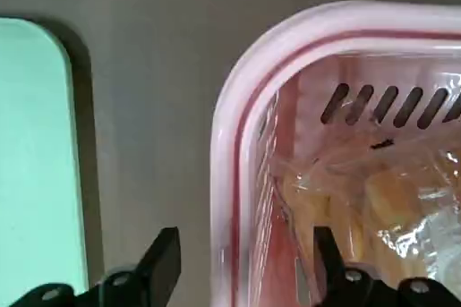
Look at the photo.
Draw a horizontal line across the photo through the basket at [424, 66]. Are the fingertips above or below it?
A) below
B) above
A)
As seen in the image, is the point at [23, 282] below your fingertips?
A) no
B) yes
B)
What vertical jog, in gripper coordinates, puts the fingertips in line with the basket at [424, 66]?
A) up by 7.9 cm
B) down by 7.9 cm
A)
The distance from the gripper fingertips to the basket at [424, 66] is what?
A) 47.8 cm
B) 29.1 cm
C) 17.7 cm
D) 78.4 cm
C)
